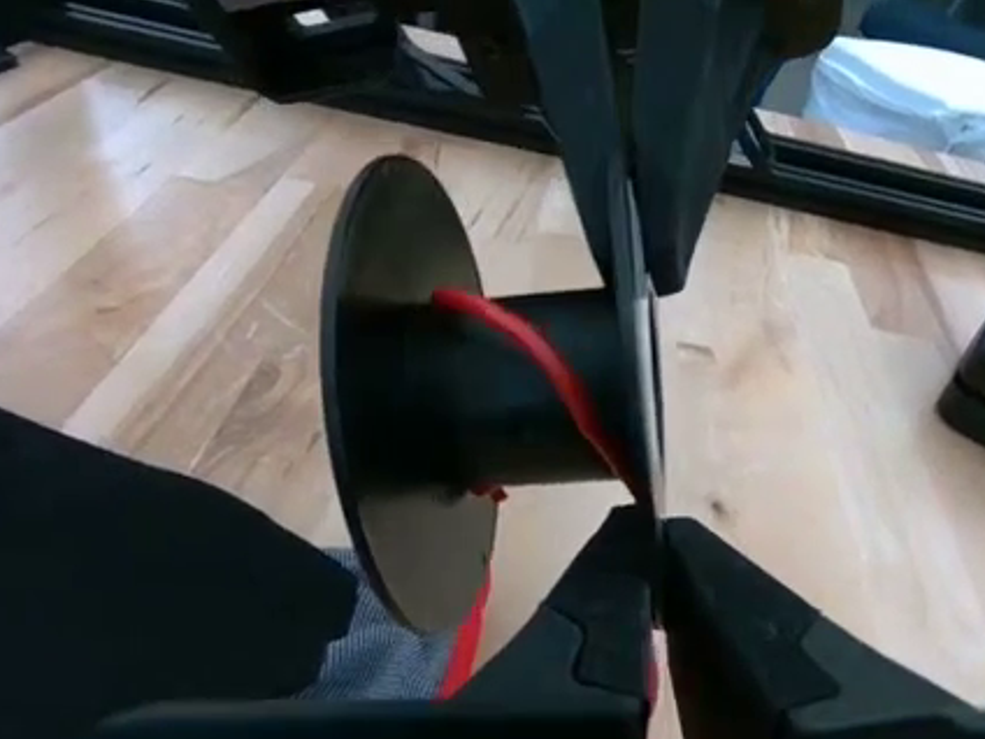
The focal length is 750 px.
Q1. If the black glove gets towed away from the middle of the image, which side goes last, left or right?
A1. right

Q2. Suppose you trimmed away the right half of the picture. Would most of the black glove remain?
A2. yes

